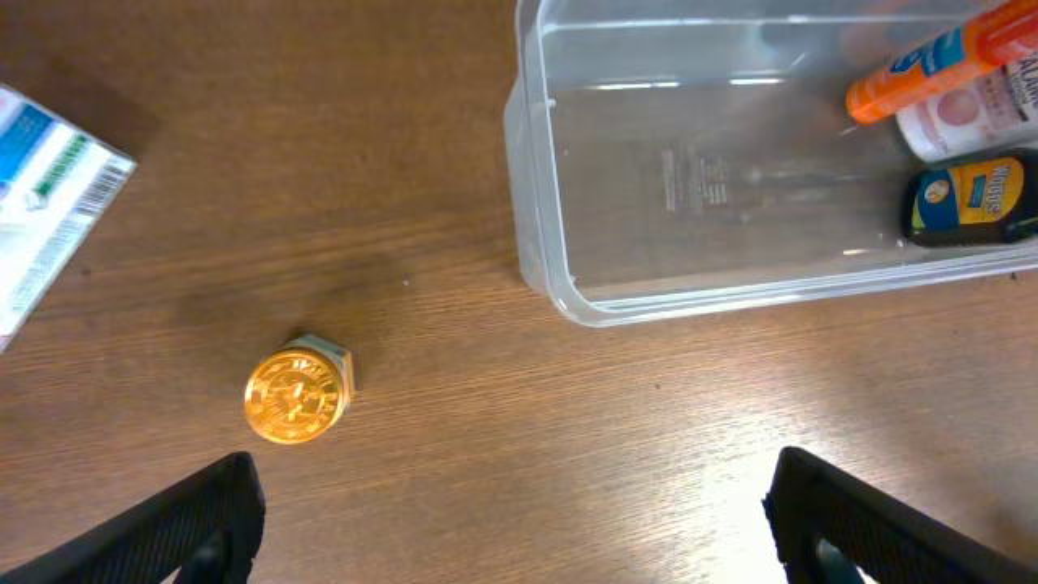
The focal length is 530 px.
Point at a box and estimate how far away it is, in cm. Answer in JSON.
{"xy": [62, 171], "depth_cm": 22.4}
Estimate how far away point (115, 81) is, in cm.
24.9
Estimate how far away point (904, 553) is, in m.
0.06
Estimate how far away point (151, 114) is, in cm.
25.2
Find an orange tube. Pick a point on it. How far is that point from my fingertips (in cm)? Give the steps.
Where the fingertips would meet: at (515, 479), depth ~ 9.5 cm
Orange tube: at (993, 41), depth ~ 24.7 cm
Forward = object depth - fingertip depth = 24.7 - 9.5 = 15.2 cm
Right of the fingertips ~ 22.5 cm
Down from the fingertips ~ -15.3 cm
Total distance = sqrt(forward**2 + right**2 + down**2) = sqrt(15.2**2 + 22.5**2 + (-15.3)**2) = 31.2 cm
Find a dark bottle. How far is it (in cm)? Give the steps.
Position in the image: (970, 201)
Edge pixels: (969, 165), (972, 244)
Apparent size = sqrt((972 - 969)**2 + (244 - 165)**2) = 79 px
Physical size ~ 4.6 cm
Distance from the camera = focal length * physical size / apparent size = 530 * 4.6 / 79 = 30.9 cm
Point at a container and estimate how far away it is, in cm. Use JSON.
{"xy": [707, 192], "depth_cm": 30.9}
